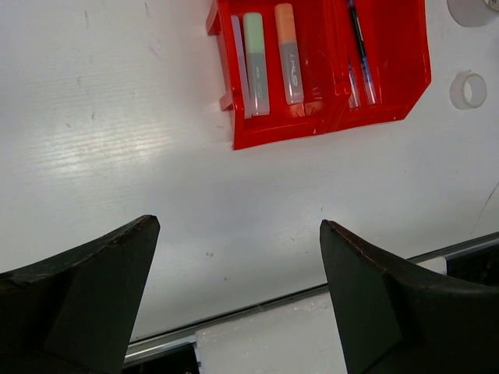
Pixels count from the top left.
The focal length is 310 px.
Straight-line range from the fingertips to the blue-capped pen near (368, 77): 351 mm.
